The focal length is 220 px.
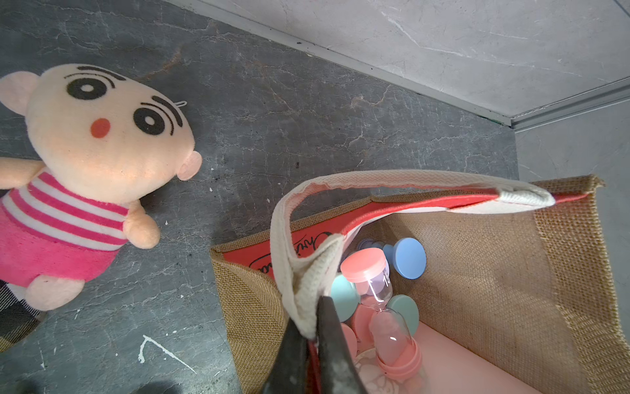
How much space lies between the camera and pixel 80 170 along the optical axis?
0.541 ft

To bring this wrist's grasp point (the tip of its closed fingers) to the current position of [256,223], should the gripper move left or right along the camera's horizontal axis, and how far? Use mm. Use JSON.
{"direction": "left", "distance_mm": 76}

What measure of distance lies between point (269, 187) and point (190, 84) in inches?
6.06

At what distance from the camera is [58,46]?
0.228 meters

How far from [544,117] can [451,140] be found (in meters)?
0.296

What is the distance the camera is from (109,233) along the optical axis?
0.191 metres

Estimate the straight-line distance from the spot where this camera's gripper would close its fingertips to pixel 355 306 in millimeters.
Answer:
140

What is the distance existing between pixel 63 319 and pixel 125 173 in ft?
0.522

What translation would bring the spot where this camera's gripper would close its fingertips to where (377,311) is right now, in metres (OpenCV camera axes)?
(0.065, 0.067, 0.131)

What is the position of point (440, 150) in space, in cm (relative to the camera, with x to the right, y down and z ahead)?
(25.9, -7.4, 45.2)

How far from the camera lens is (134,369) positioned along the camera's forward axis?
0.743 feet

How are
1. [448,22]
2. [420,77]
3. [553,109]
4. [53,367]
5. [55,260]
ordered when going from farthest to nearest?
[553,109], [420,77], [448,22], [53,367], [55,260]

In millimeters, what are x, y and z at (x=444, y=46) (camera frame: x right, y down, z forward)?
(219, -224, 370)

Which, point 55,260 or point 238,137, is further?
point 238,137

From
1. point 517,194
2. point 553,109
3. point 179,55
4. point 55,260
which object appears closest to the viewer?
point 517,194

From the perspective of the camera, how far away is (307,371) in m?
0.070

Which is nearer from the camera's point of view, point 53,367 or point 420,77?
point 53,367

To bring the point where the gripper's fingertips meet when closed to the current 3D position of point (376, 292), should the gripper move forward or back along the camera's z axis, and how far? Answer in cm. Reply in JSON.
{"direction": "forward", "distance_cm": 13.0}

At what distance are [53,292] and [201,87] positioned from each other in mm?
232

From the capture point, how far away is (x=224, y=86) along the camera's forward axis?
0.292 m

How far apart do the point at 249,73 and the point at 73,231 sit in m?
0.248

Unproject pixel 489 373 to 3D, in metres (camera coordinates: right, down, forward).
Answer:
(0.163, 0.162, 0.205)

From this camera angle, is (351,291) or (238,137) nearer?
(351,291)

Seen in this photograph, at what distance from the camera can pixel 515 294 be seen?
18.7cm

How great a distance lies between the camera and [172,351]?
24.0 cm

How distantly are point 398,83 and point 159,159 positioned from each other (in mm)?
413

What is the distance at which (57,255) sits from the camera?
16.9 centimetres
